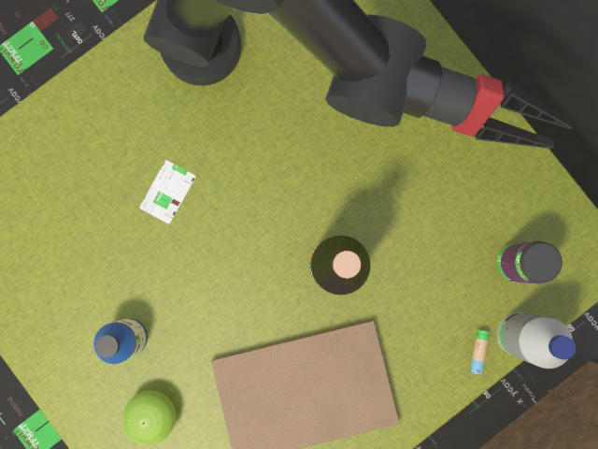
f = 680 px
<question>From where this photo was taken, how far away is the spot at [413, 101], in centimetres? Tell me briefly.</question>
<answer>That's 81.7 cm.</answer>
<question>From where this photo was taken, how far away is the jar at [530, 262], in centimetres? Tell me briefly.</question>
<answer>That's 92.9 cm.</answer>
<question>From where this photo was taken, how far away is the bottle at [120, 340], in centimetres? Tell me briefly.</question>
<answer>That's 93.7 cm.</answer>
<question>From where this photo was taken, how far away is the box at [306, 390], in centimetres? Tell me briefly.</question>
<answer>That's 101.5 cm.</answer>
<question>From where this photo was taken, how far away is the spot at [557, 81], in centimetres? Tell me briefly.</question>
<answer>That's 127.7 cm.</answer>
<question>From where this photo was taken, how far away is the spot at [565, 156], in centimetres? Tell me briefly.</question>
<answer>That's 145.5 cm.</answer>
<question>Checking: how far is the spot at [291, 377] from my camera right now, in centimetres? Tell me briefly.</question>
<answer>101.7 cm or so.</answer>
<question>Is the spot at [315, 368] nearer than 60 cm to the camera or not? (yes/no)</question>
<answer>no</answer>
